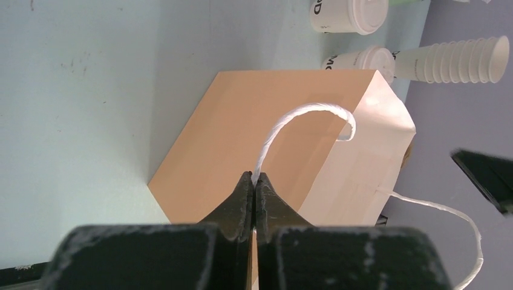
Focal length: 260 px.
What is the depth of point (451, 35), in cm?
75.7
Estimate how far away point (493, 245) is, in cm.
65.5
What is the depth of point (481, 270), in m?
0.67
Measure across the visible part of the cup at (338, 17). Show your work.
Physical span ≈ 13.2 cm
Endpoints: (310, 17), (385, 17)
Span in pixels = 385 - 310 = 75 px
